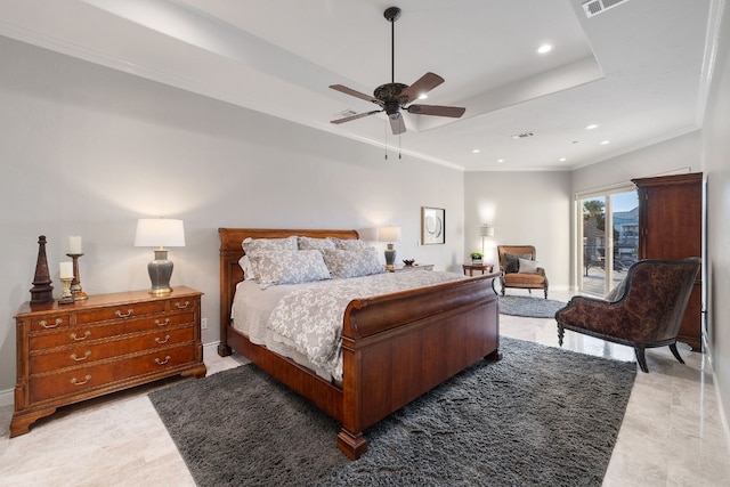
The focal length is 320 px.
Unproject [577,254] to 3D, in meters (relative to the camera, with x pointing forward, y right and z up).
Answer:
(6.94, 4.66, -0.25)

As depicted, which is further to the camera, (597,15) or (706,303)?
(706,303)

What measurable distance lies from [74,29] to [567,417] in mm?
4473

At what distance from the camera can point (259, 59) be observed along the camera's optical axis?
9.27 ft

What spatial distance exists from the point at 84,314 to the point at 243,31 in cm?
251

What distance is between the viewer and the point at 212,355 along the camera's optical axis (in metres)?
3.28

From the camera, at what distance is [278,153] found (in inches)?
153

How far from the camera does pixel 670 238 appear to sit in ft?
11.4

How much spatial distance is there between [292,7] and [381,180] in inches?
121

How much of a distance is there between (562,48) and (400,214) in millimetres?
3239

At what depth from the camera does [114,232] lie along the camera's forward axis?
9.14ft

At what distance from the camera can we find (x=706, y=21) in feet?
7.38

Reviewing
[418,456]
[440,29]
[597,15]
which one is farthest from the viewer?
[440,29]

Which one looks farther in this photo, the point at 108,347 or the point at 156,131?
the point at 156,131

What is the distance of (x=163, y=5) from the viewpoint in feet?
7.61

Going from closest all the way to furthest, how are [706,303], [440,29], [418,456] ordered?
[418,456], [440,29], [706,303]

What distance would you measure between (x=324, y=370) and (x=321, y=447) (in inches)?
16.6

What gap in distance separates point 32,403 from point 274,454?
1628 millimetres

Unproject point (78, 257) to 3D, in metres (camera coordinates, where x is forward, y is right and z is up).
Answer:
(2.44, -2.21, -0.11)

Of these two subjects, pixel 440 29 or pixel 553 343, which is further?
pixel 553 343

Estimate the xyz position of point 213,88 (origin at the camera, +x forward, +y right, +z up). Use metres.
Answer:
(3.27, -1.56, 1.60)

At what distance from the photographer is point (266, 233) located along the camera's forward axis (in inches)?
145

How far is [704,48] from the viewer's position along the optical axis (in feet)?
8.38
